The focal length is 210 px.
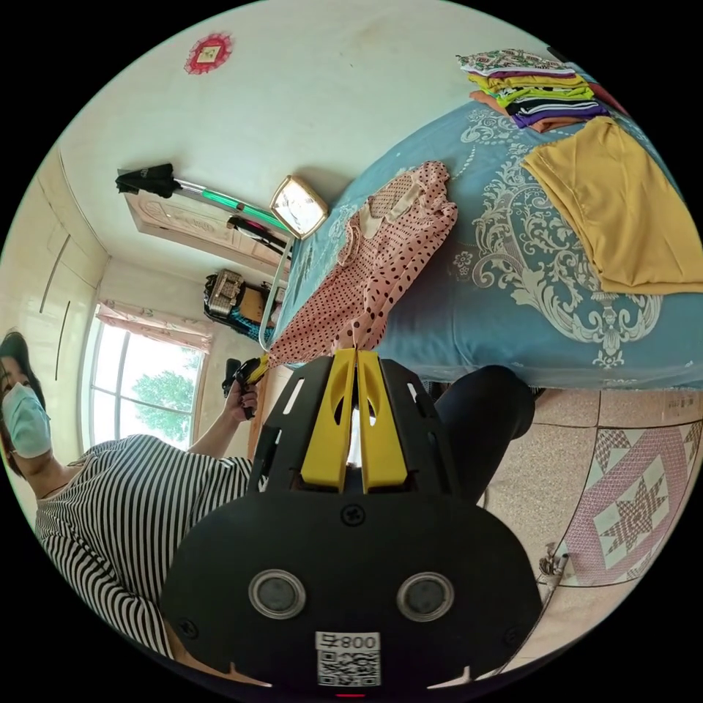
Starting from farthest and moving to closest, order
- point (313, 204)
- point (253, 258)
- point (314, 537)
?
1. point (253, 258)
2. point (313, 204)
3. point (314, 537)

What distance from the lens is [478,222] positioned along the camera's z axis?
34.7 cm

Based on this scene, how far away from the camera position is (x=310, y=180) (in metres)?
1.03

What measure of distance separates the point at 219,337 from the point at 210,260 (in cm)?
136.3

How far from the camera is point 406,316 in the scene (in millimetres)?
471

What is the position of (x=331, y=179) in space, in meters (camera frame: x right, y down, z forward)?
(-0.149, -1.140, 1.021)

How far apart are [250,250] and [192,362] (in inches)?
88.99

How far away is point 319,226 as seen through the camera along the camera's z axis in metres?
1.26

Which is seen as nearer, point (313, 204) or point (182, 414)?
point (313, 204)

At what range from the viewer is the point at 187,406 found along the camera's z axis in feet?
9.67

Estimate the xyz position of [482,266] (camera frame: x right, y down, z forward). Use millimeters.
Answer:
(247, -178, 330)

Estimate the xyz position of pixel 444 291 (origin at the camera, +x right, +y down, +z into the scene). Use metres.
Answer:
(0.188, -0.138, 0.392)

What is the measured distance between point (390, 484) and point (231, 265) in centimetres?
308.0

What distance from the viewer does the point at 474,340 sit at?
0.34m

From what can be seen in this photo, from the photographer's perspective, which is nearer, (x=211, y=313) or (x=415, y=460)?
(x=415, y=460)

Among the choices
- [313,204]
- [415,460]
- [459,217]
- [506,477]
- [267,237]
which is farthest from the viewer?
[267,237]

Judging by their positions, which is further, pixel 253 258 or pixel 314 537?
pixel 253 258

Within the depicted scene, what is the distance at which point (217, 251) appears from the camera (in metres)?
2.05

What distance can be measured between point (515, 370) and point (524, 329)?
0.11m

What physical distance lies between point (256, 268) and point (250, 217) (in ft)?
3.73

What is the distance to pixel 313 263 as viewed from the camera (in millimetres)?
1137

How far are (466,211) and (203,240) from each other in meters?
2.85

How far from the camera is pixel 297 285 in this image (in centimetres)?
126.7
